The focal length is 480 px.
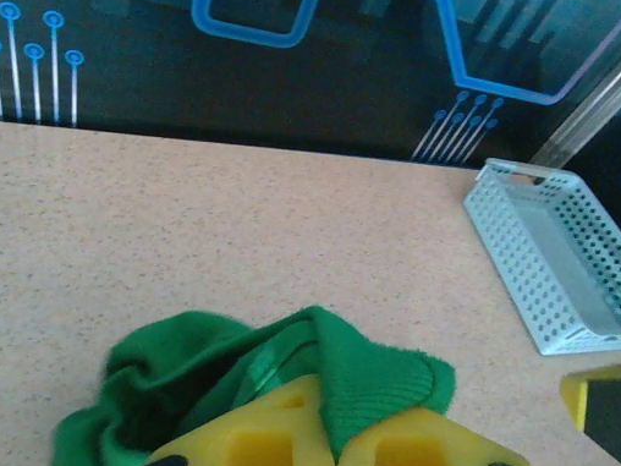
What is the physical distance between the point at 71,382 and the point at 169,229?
0.185 metres

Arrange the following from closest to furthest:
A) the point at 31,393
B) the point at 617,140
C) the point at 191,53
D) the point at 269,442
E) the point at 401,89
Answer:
the point at 269,442 → the point at 31,393 → the point at 191,53 → the point at 401,89 → the point at 617,140

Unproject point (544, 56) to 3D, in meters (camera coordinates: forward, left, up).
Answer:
(0.686, -0.347, 0.260)

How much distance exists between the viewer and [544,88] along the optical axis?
0.740m

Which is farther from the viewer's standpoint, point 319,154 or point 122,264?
point 319,154

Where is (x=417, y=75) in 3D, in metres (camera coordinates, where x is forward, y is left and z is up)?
(0.655, -0.149, 0.219)

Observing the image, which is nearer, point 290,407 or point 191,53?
point 290,407

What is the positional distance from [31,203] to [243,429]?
0.493 metres

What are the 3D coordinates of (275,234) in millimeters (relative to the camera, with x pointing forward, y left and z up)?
(568, 41, -2)

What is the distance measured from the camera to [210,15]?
0.516m

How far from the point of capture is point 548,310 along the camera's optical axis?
578 mm

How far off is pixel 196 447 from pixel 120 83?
1.837ft

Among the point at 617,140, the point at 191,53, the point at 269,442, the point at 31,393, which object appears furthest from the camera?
the point at 617,140

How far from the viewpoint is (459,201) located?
74.8cm

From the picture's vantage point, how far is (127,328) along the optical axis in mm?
435

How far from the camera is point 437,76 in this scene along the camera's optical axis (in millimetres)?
664

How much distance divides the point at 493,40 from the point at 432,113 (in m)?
0.131

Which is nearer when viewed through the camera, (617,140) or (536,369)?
(536,369)

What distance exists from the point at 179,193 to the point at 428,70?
0.375m

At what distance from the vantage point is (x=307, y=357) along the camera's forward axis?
10.1 cm

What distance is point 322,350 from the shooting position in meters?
0.088

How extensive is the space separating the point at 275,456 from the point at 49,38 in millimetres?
545

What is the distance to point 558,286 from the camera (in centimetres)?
56.4
